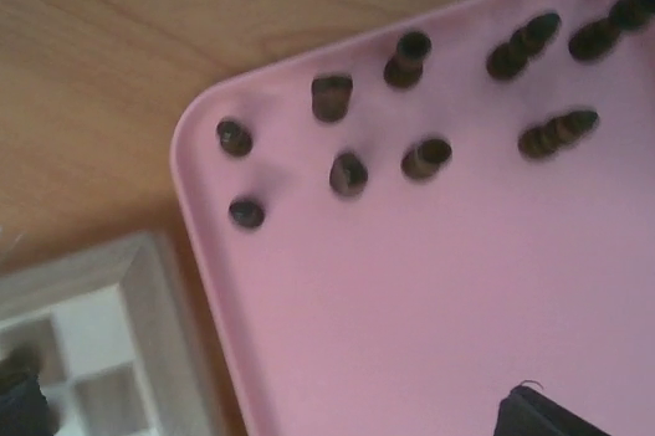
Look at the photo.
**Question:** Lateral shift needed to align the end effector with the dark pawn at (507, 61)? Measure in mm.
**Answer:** 99 mm right, more or less.

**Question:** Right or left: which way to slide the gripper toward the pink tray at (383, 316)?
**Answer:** Right!

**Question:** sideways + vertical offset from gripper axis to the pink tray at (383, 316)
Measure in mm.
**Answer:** You'd move 49 mm right and 58 mm down.

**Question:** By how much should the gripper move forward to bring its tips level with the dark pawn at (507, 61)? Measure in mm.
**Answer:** I'd say 149 mm.

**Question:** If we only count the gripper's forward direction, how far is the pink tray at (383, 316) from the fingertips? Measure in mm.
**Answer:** 113 mm from the fingertips.

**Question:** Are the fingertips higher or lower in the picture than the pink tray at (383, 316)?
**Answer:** The fingertips are lower in the picture.

